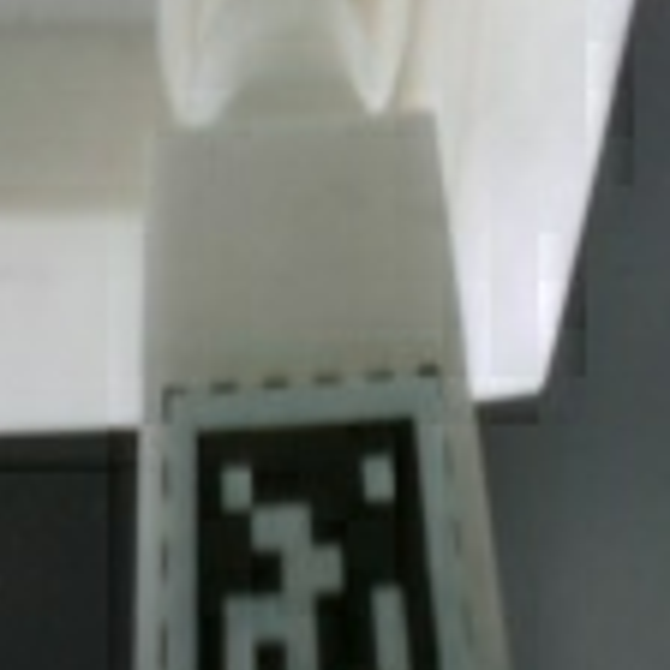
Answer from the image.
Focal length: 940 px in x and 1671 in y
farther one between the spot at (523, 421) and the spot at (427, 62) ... The spot at (523, 421).
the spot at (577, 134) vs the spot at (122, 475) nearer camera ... The spot at (577, 134).
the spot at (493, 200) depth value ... 14.4 centimeters.
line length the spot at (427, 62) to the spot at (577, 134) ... 2.4 centimeters.
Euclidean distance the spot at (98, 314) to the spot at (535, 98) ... 6.7 centimeters.
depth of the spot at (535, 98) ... 13.7 centimeters.
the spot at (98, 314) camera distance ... 14.4 centimeters.
